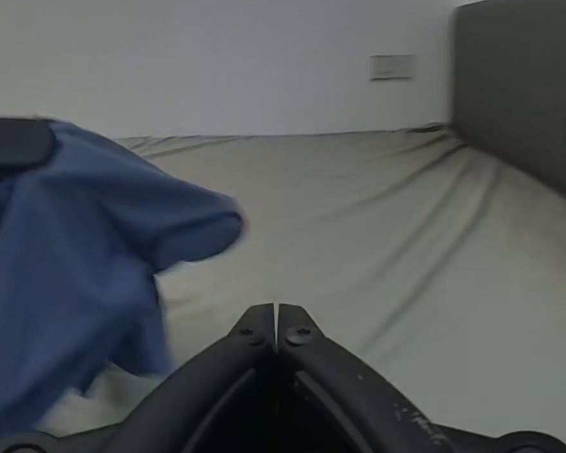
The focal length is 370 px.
Quick check: how far is the surface at x=325, y=31 from the surface at x=399, y=118? I need it in centimeters. Tell me briefly. -> Around 46cm, point to point.
How far back from the lens is the surface at x=190, y=1? I need it in centimeters. Tell me briefly. -> Roughly 116cm from the viewpoint.
Estimate the camera's range to the surface at x=325, y=31. I need it in centimeters. Tell me briefly. -> Roughly 122cm.
What's the distance from my viewpoint to the surface at x=85, y=31? I need it in centimeters. Answer in a sentence. -> That's 120cm.
So how far is the surface at x=269, y=197 from the surface at x=76, y=36? I need it in centimeters. Answer in a sentence. -> The distance is about 113cm.
